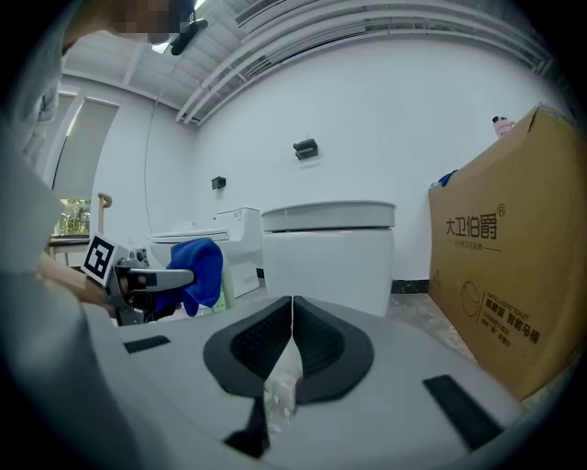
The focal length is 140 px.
in the picture how much farther away the point at (180, 236) is than the cloth @ (197, 271)
Round it. Use a full sentence.

In this image, the point at (180, 236) is behind the cloth @ (197, 271) by roughly 0.36 m.

Not the pixel distance, the real one: how far is the cloth @ (197, 271) from the point at (180, 236)? Round it. Use a full sentence.

The Euclidean distance from the cloth @ (197, 271) to the point at (180, 236) measures 0.54 m.

Along the viewing direction, how far away is the point at (308, 199)? Round it. Use a full sentence.

From where the picture was taken, the point at (308, 199) is about 1.03 m away.

From the camera's point of view, which is nearer: the point at (171, 276) or the point at (377, 159)? Use a full sentence.

Looking at the point at (171, 276) and the point at (377, 159), the camera sits closer to the point at (171, 276).

Which of the point at (278, 159) and the point at (242, 114) is at the greater distance from the camera? Use a full sentence.

Of the point at (278, 159) and the point at (242, 114), the one sitting further away is the point at (242, 114).

Need depth of the point at (271, 195) from the camera. Round it. Use a full sentence.

The camera is separated from the point at (271, 195) by 1.18 m.

